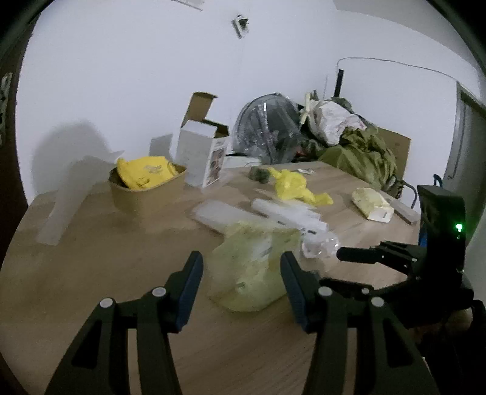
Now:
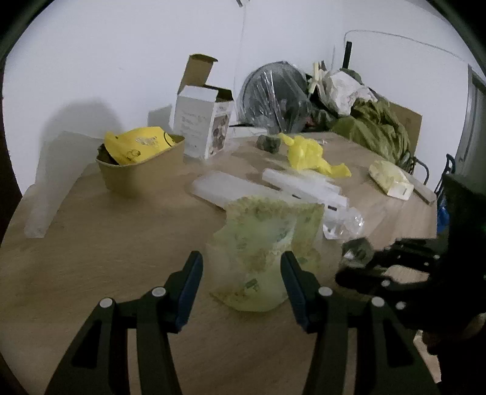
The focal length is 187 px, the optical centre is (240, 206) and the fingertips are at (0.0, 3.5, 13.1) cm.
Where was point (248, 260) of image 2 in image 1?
[238, 267]
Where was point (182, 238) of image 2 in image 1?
[184, 254]
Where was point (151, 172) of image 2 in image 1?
[157, 197]
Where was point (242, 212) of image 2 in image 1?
[234, 233]
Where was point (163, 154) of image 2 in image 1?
[168, 182]
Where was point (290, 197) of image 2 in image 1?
[275, 223]
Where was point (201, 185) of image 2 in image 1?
[199, 211]
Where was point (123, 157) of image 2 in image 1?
[135, 183]
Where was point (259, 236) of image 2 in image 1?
[247, 252]
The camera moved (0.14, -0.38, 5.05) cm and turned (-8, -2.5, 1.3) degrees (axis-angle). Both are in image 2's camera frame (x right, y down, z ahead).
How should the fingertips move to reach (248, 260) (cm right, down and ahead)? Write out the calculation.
Same point in image 1: (238, 267)
Lens distortion: too large to triangulate
Depth by eye ≈ 11.0 cm
Right of the camera = (x − centre x) × depth ÷ focal length = (248 − 240) × 11.0 ÷ 187 = 0.5 cm
Down from the camera = (y − centre y) × depth ÷ focal length = (260 − 206) × 11.0 ÷ 187 = 3.2 cm
From the fingertips = (right, down, depth) − fingertips = (0.5, 3.2, 11.0) − (0.0, 3.5, 13.1) = (0.5, -0.3, -2.1) cm
Between the fingers? yes
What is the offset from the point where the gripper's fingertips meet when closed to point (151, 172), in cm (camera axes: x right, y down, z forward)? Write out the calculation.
Same point in image 1: (157, 197)
Lens distortion: too large to triangulate
Depth by eye ≈ 25.8 cm
Right of the camera ≈ -13.5 cm
Down from the camera ≈ -5.2 cm
From the fingertips = (right, down, depth) − fingertips = (-13.5, -5.2, 25.8) − (0.0, 3.5, 13.1) = (-13.5, -8.7, 12.7) cm
Between the fingers? no
